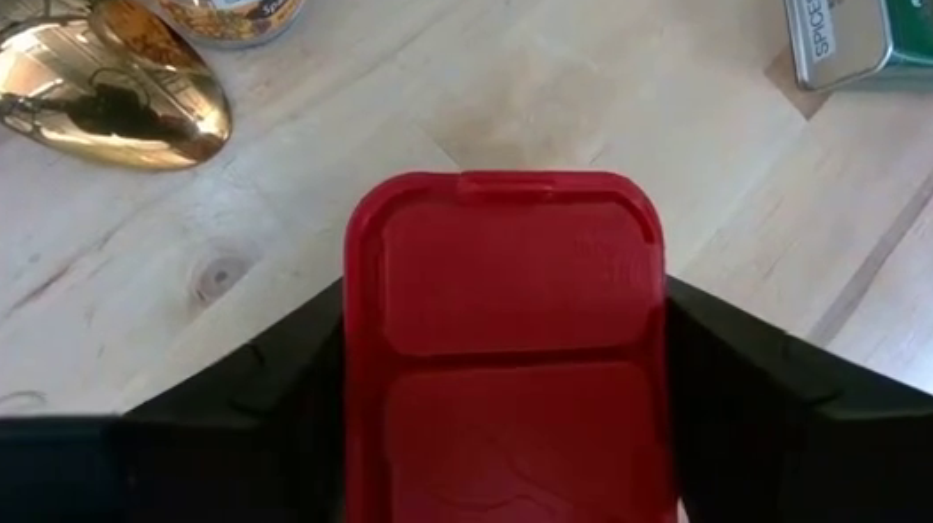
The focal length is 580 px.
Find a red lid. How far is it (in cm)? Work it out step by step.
Position in the image: (508, 410)
Endpoints: (346, 347), (662, 347)
Span in the image = 662 - 346 = 316 px
Real span ≈ 4.4 cm
Depth = focal length * real span / span in the image = 580 * 4.4 / 316 = 8.1 cm
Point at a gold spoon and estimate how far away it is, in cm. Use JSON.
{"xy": [66, 61], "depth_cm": 13.6}
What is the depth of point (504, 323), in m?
0.08
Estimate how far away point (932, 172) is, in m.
0.20
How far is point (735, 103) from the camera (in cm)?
18.4
